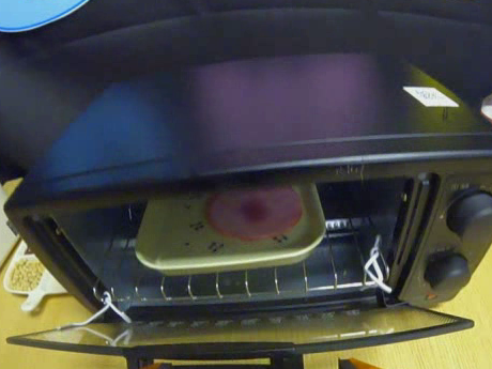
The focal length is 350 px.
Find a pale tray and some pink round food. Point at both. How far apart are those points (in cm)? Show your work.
Pale tray: at (182, 244), depth ≈ 31.0 cm
Pink round food: at (257, 209), depth ≈ 33.0 cm
Offset across the image ≈ 7.7 cm
Depth offset = 33.0 - 31.0 = 2.0 cm
Total distance = sqrt(offset across the image^2 + depth offset^2) = sqrt(7.7^2 + 2.0^2) = 8.0 cm
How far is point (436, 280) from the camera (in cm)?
23.7
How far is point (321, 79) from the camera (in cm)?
25.8
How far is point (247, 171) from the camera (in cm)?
17.3
